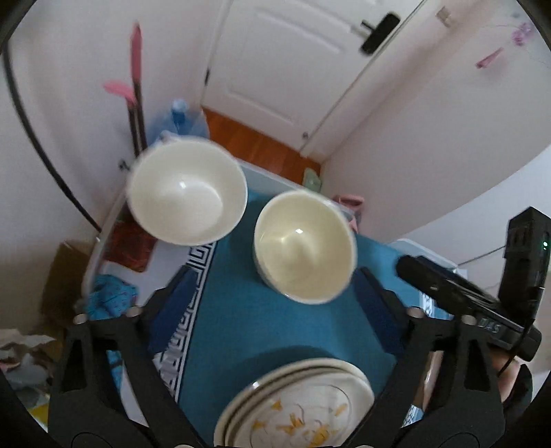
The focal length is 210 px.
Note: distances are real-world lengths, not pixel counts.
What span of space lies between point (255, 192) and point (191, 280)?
169 mm

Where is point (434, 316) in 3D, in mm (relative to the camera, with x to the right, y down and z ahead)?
(343, 220, 314)

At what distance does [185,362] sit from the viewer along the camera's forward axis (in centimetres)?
15.3

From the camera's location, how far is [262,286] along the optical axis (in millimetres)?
218

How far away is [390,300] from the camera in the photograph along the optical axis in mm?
80

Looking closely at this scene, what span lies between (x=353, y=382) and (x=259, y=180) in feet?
0.88

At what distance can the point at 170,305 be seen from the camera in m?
0.08

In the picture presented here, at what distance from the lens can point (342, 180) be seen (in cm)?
106.3

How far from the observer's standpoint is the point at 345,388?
175mm

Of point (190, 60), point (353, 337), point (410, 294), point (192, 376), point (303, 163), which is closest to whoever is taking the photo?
point (192, 376)

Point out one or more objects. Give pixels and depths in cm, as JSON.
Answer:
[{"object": "white door", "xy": [292, 58], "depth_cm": 84.6}, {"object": "pink-handled broom", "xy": [136, 83], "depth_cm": 26.6}, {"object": "blue mat", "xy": [241, 310], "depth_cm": 20.0}]

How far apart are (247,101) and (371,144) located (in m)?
0.76

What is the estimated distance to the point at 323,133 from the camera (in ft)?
3.99

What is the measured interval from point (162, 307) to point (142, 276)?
0.13m

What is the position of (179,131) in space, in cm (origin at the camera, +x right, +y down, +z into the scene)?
(-33.5, -29.3, 65.6)

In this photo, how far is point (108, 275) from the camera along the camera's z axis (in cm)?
14.9

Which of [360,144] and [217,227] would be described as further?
[360,144]

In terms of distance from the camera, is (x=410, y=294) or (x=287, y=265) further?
(x=410, y=294)
